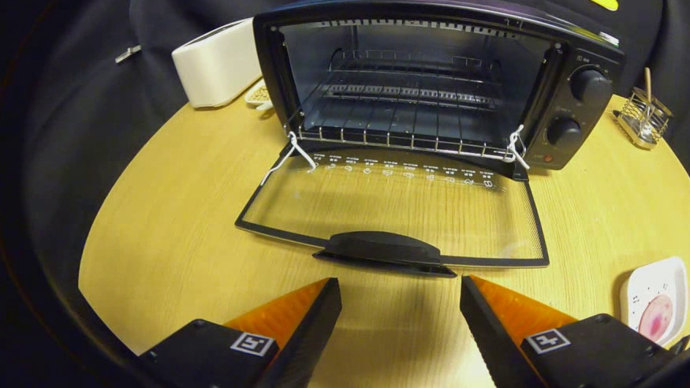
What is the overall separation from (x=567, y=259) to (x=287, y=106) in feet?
1.161

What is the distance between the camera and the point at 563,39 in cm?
10.6

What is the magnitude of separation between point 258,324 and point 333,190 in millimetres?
201

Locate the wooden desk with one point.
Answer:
(177, 230)

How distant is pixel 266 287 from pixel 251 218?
8.9 centimetres

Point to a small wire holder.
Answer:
(646, 116)

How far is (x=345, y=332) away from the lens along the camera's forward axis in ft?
0.627

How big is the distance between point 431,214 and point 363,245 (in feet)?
0.252

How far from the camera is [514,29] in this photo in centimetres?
12.0

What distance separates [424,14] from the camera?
0.135m

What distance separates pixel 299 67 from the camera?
0.243m

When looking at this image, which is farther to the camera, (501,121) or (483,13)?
(501,121)

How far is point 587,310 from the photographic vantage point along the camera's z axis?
13.9 cm

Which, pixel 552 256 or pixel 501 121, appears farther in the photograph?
pixel 501 121

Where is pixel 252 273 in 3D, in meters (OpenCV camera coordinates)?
(-0.096, 0.090, 0.239)

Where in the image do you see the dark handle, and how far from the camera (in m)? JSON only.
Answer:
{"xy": [383, 248], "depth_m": 0.223}

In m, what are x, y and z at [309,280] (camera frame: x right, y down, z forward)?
(-0.036, 0.091, 0.227)

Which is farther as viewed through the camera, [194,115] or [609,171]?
[194,115]

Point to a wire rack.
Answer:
[405,92]

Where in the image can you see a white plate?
(673,277)

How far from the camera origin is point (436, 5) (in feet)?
0.412

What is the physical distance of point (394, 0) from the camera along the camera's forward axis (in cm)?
13.3

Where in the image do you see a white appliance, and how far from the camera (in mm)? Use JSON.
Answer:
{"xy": [216, 61], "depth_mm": 361}
